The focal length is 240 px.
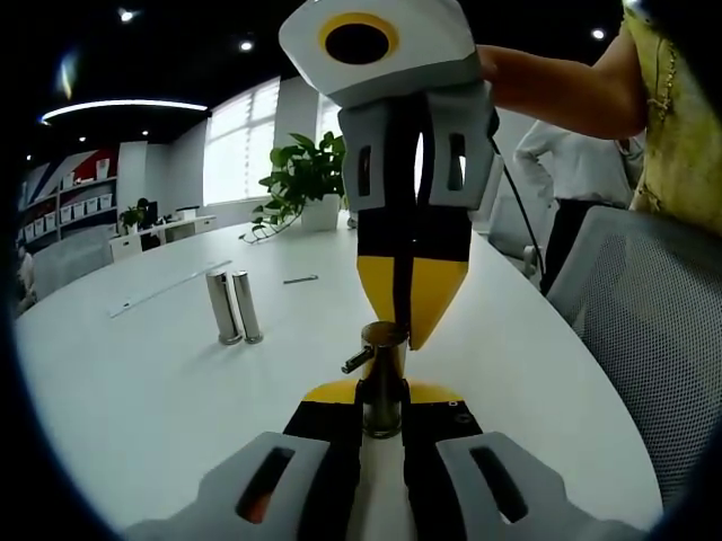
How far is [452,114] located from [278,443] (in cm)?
13.2

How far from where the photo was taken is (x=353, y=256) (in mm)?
474

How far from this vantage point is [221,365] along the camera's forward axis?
0.484ft

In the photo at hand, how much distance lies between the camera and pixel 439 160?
0.270 ft

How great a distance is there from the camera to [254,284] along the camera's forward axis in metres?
0.314

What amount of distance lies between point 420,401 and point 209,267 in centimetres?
46.7

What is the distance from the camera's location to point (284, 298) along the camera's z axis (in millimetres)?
275

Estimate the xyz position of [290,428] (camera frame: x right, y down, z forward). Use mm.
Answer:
(-31, 55, 68)

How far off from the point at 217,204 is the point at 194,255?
3.389 metres

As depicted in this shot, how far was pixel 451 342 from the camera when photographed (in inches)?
7.72

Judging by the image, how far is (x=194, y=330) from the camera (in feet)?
0.607

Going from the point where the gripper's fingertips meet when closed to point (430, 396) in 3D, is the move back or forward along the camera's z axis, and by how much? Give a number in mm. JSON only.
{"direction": "back", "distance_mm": 26}

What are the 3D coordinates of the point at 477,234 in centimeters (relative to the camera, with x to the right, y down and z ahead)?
(36.3, -14.6, 81.5)

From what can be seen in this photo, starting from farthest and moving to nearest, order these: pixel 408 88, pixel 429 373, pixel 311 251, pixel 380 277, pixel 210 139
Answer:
pixel 210 139
pixel 311 251
pixel 429 373
pixel 380 277
pixel 408 88

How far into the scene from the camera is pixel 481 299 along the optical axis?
0.919 feet

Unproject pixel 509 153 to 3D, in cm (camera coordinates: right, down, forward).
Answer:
(127.5, -118.2, 186.0)

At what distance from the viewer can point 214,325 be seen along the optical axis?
0.660 feet

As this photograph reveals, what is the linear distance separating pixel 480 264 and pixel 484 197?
15.28 inches

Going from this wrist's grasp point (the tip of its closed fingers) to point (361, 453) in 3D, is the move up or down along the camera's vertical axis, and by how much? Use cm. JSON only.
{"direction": "down", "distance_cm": 3.3}

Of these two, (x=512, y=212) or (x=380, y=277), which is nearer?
(x=380, y=277)

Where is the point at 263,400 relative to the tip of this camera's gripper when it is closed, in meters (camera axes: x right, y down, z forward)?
(-0.078, 0.022, 0.009)

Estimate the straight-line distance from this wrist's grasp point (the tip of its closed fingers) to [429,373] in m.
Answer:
0.056

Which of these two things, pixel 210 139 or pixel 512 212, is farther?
pixel 210 139

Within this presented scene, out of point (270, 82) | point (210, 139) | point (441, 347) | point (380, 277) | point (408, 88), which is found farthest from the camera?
point (210, 139)

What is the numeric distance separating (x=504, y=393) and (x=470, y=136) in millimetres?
154

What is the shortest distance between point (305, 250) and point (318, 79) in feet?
1.524

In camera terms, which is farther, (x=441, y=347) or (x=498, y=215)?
(x=498, y=215)
